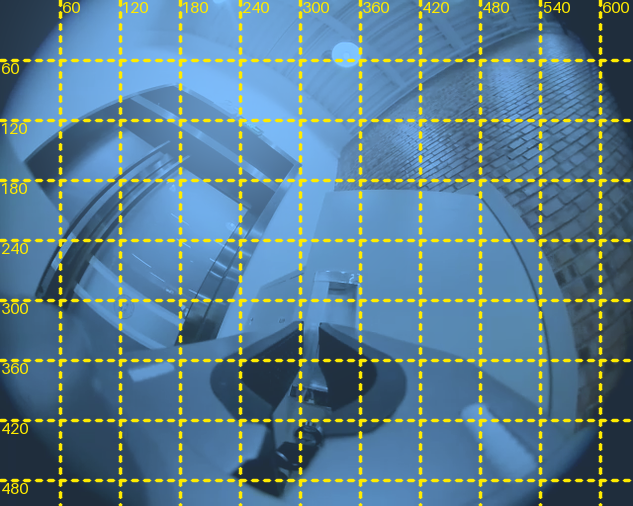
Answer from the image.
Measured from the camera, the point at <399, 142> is 1.22 m away.
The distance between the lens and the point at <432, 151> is 0.81 m.
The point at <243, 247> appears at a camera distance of 0.81 m.
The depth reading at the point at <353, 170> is 1.75 m.
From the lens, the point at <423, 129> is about 0.99 m away.
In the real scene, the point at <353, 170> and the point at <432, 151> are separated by 1.06 m, point to point.
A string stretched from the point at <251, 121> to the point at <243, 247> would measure 1.70 m.
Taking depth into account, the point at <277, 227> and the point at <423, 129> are 1.62 m apart.
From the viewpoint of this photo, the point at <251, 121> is 1.39 m away.
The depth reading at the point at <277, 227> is 1.03 m.
